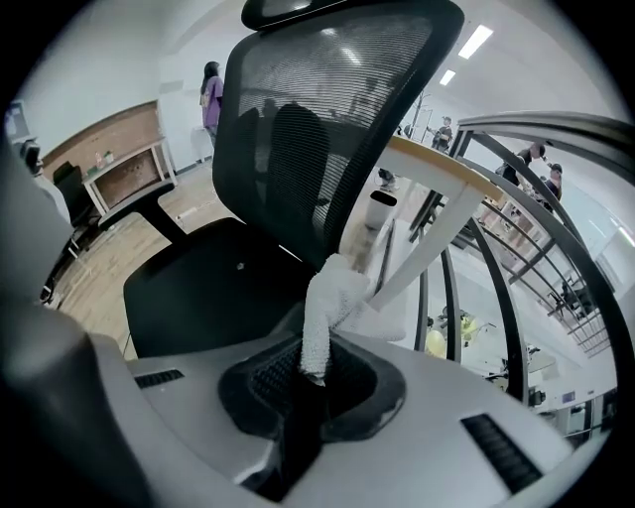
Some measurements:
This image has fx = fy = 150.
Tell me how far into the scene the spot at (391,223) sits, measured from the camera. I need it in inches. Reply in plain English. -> From the lens, the spot at (391,223) is about 51.7 inches away.
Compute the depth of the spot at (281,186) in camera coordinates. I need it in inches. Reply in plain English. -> Along the camera's viewing axis, the spot at (281,186) is 9.7 inches out.
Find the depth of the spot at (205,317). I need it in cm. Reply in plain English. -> The spot at (205,317) appears at a camera distance of 25.3 centimetres.
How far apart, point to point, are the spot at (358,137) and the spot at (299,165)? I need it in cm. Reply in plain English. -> The real-world distance between the spot at (358,137) and the spot at (299,165) is approximately 9.7 centimetres.
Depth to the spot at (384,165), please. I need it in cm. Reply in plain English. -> Measured from the camera, the spot at (384,165) is 26.3 centimetres away.
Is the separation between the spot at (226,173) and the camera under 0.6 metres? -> Yep.
